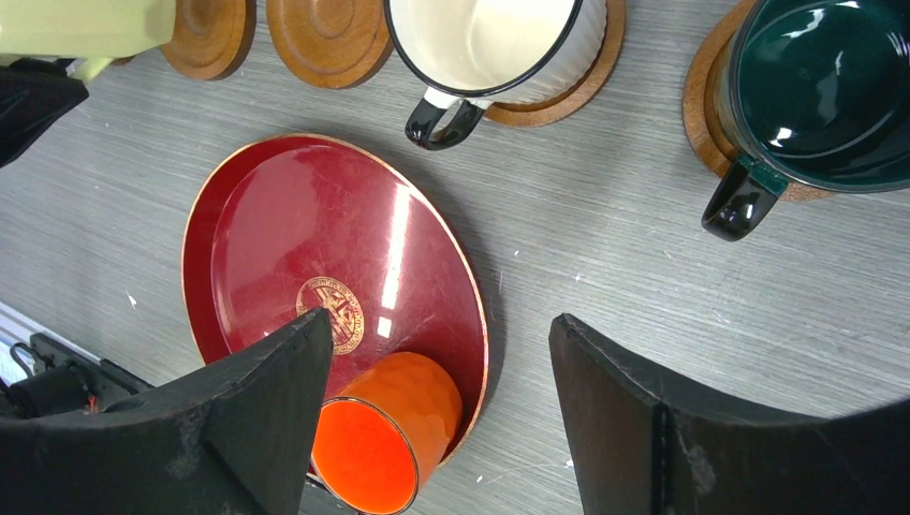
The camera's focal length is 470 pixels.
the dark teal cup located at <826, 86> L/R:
Right
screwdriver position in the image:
Not found
